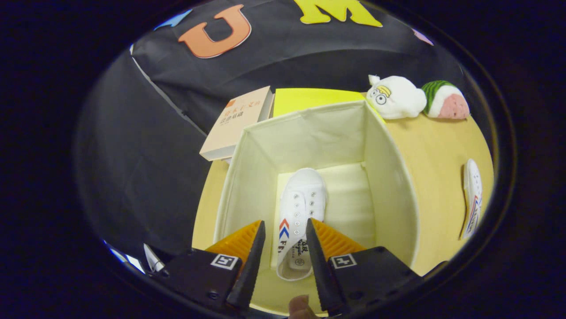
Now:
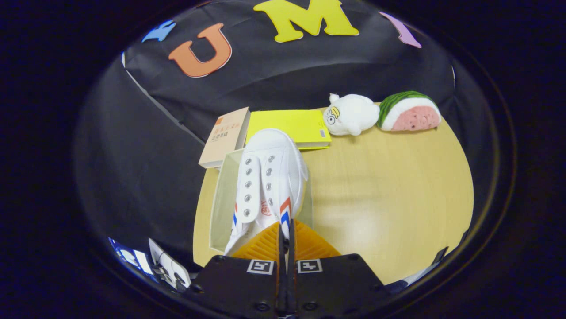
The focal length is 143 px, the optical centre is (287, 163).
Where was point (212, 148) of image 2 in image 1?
[221, 132]
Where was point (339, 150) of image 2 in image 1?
[392, 136]
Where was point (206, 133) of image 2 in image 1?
[213, 125]
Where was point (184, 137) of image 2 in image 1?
[185, 127]
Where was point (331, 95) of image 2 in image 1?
[371, 77]
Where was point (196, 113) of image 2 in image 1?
[201, 100]
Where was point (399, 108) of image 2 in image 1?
[442, 93]
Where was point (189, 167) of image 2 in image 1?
[191, 165]
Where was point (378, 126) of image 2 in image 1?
[425, 111]
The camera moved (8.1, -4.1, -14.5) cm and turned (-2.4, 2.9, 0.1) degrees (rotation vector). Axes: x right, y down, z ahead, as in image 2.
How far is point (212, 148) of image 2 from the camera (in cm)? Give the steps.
In image 1: (221, 132)
Lens distortion: too large to triangulate
Depth by eye ≈ 46.2 cm
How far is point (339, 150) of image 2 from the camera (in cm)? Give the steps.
In image 1: (392, 136)
Lens distortion: too large to triangulate
Depth by eye ≈ 43.5 cm
